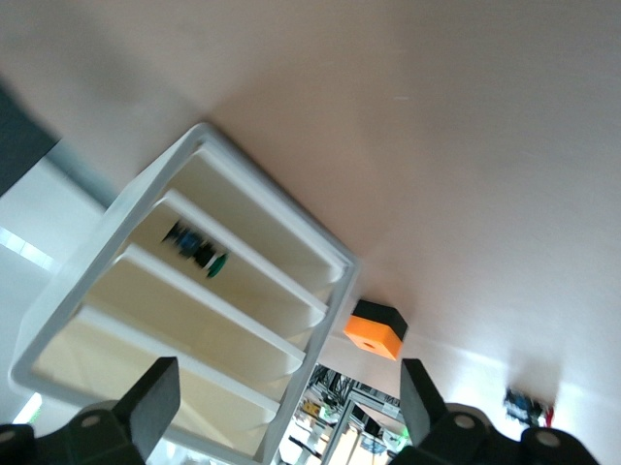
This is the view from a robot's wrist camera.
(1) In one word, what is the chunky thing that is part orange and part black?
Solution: Block
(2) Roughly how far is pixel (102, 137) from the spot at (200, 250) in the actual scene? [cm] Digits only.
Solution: 29.2
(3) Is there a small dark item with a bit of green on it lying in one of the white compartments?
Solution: Yes, a small dark item with a green end is lying in one of the compartments.
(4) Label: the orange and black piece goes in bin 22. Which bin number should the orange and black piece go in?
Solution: It should go in bin 22.
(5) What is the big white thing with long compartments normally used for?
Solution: Holding or sorting items
